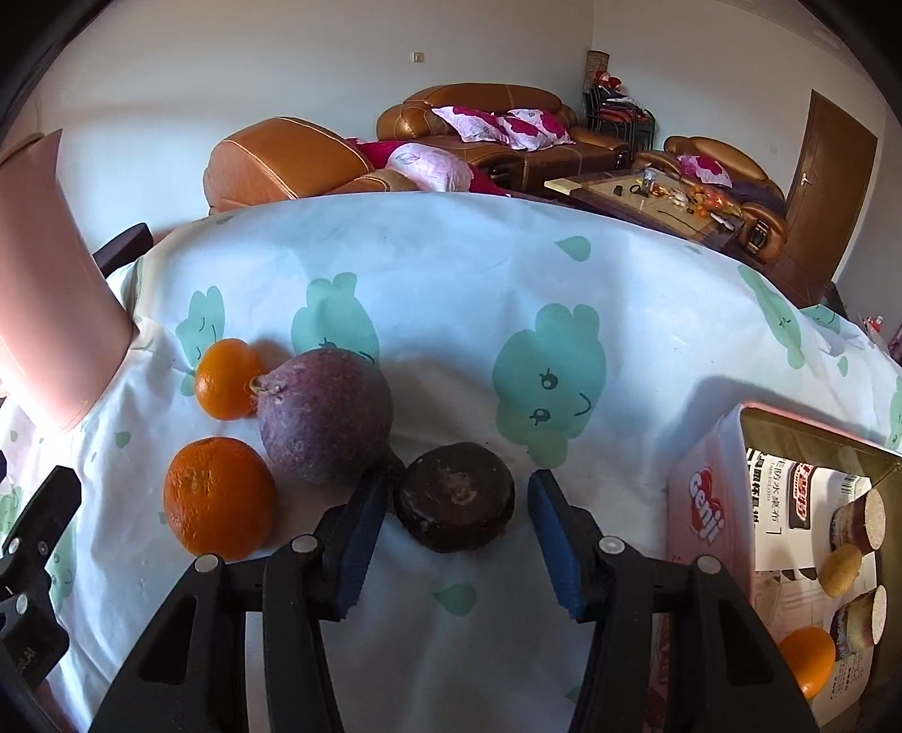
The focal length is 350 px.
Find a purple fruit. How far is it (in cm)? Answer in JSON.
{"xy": [326, 416], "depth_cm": 9.5}
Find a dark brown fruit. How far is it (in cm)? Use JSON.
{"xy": [456, 504], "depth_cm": 9.9}
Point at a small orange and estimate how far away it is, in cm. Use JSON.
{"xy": [228, 379], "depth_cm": 12.8}
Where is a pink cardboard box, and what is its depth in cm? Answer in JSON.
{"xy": [710, 507], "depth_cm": 8.5}
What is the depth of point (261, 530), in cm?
9.8
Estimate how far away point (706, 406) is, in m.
0.114
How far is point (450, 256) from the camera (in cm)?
12.7
